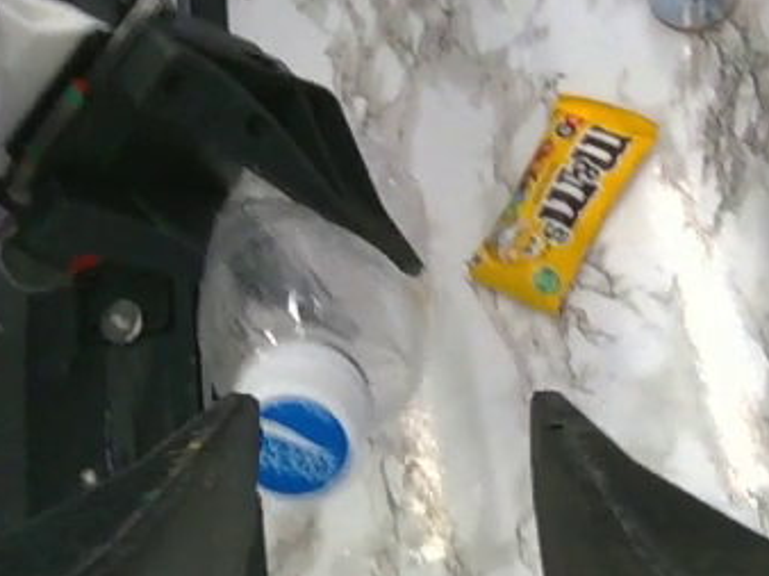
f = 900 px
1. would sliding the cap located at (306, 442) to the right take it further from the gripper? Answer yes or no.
no
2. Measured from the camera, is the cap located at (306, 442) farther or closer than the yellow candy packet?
closer
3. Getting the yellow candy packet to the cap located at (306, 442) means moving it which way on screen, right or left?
left
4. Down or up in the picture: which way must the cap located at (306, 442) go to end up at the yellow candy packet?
up
